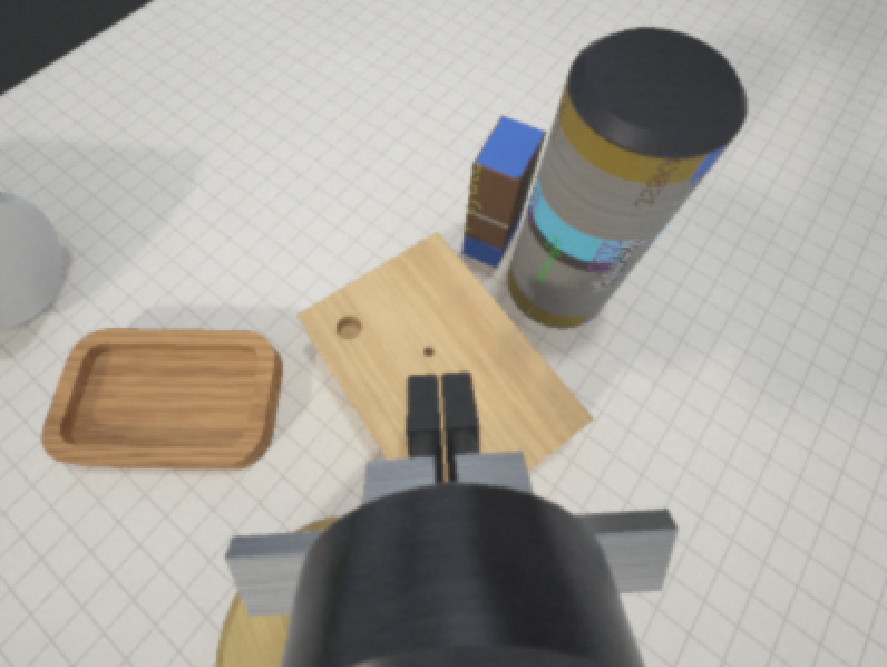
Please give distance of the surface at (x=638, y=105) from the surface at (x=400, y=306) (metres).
0.12 m
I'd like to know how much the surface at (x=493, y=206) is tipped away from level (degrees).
90 deg
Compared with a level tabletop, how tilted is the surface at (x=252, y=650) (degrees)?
0 deg
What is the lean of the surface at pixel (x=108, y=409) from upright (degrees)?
90 deg
